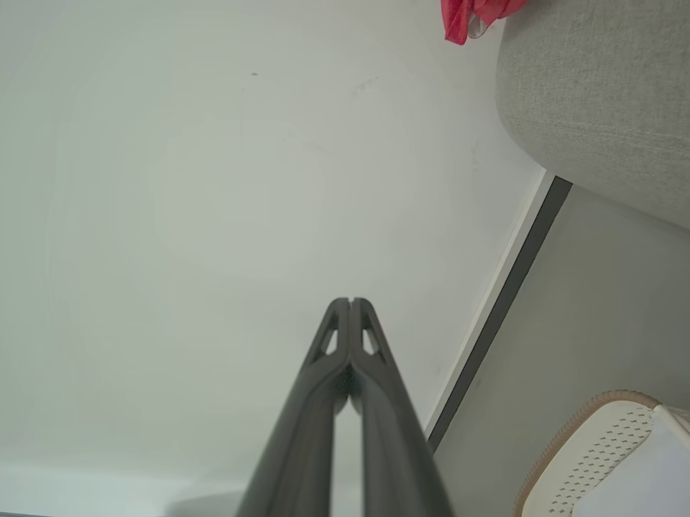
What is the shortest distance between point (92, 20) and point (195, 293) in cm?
45.2

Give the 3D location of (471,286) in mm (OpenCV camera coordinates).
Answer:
(275, 60, 754)

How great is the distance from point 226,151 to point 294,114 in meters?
0.126

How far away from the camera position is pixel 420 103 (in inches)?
23.33

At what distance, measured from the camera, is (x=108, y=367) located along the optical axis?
2.502 feet

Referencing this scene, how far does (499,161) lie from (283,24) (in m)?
0.418

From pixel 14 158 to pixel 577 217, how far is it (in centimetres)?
96.9

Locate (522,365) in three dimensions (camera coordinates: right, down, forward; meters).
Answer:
(0.372, 0.225, 0.711)

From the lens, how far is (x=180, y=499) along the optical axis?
98.3 centimetres

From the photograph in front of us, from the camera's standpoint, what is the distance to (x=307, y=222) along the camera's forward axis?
66.3 cm

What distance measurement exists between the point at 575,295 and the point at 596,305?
0.157 ft

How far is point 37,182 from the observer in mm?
591

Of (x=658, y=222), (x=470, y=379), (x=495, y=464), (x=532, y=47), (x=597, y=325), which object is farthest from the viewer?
(x=470, y=379)

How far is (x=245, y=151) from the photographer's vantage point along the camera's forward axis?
1.980 ft

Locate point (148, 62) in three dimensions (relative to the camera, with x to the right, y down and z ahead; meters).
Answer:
(-0.288, -0.288, 0.537)

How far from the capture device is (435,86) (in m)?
0.584

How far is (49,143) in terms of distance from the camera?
569 millimetres

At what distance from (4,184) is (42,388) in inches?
18.42

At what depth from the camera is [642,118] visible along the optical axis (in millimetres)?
193

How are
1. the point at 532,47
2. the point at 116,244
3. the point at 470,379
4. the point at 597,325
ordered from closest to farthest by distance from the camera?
1. the point at 532,47
2. the point at 597,325
3. the point at 116,244
4. the point at 470,379

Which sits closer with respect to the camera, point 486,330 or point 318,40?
point 318,40

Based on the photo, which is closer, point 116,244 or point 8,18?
point 8,18
